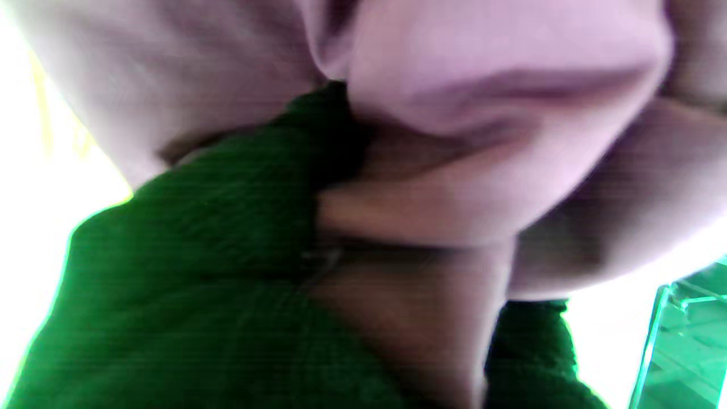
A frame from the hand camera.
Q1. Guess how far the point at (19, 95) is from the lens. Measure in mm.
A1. ~392 mm

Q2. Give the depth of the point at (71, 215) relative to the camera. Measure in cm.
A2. ~40.1 cm

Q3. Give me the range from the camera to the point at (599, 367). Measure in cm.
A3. ~53.1 cm

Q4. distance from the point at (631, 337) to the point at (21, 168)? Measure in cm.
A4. ~94.9 cm

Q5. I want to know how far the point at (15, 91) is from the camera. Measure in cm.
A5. ~39.1 cm

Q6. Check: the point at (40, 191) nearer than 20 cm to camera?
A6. no

